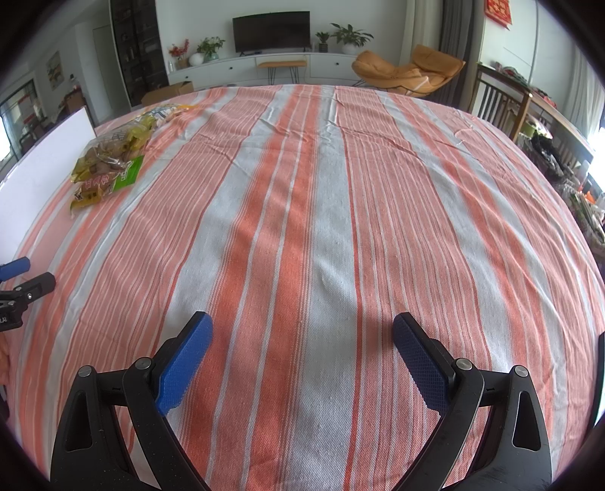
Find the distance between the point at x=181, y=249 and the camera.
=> 0.153 metres
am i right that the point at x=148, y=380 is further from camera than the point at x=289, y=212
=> no
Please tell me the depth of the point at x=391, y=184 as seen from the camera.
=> 0.192 metres
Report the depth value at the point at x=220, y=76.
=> 2.115 metres
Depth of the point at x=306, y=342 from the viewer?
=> 0.114 metres
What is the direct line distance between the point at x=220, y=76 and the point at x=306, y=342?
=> 3.072 metres
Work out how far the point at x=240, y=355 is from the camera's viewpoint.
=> 0.110 metres
